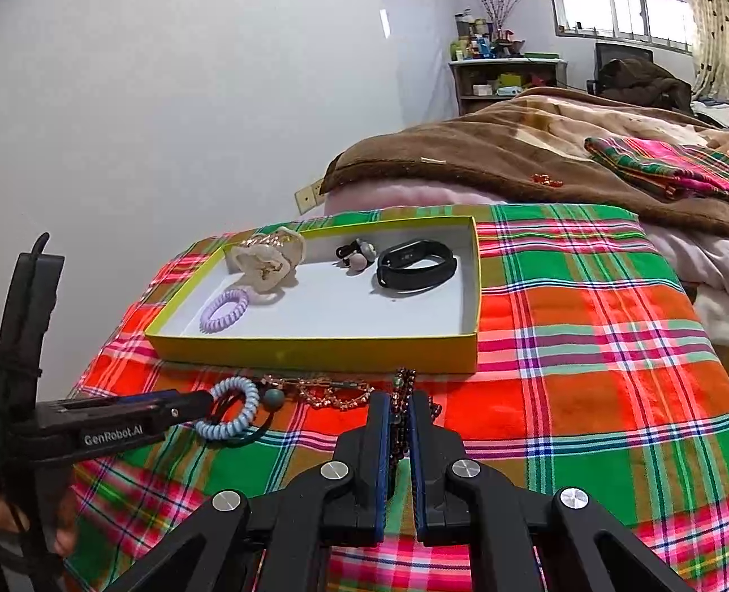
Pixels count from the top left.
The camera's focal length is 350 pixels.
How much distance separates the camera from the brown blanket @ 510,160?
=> 521 mm
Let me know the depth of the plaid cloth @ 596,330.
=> 194 mm
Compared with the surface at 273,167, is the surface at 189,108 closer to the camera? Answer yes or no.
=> yes
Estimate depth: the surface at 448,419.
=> 177 mm
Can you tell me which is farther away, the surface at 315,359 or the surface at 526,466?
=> the surface at 315,359
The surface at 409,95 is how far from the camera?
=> 1647 mm
